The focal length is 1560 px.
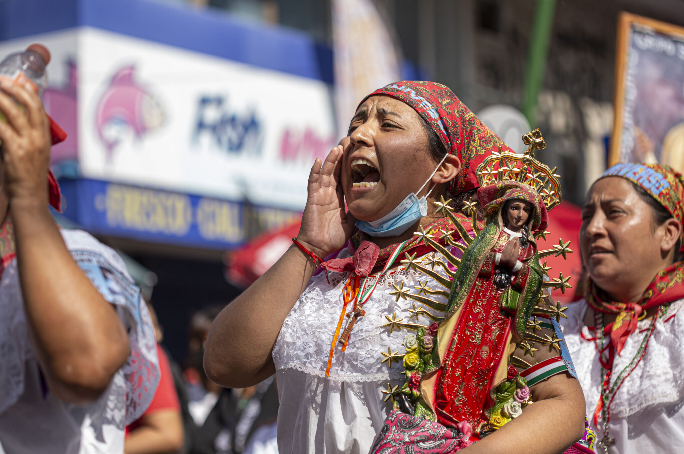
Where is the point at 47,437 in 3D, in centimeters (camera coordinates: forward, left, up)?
(499, 94, -68)

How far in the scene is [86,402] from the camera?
4156 mm

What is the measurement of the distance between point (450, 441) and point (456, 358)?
0.90 ft

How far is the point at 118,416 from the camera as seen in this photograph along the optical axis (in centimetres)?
562

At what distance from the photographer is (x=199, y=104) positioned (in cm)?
2147

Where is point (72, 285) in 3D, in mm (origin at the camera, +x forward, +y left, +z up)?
(3850, 667, -143)

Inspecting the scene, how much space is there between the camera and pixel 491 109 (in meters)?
9.30

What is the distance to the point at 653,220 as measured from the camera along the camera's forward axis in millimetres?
6250

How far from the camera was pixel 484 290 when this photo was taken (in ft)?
13.1

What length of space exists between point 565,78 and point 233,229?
9563mm

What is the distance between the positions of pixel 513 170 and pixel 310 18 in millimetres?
21881

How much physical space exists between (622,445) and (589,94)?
2495cm

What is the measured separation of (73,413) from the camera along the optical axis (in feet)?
17.2

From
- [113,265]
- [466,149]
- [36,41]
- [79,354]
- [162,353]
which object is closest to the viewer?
[79,354]

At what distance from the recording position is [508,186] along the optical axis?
406 cm

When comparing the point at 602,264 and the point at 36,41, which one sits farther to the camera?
the point at 36,41

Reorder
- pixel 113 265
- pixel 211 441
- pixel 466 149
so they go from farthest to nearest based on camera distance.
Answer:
pixel 211 441
pixel 113 265
pixel 466 149

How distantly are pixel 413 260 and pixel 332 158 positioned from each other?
63 centimetres

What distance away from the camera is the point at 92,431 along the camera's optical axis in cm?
541

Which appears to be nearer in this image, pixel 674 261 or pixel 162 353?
pixel 674 261

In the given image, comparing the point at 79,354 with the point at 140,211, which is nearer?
the point at 79,354

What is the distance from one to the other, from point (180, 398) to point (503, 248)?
6.20 meters

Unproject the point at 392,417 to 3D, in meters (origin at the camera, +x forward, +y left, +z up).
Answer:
(3.90, -0.13, -0.48)
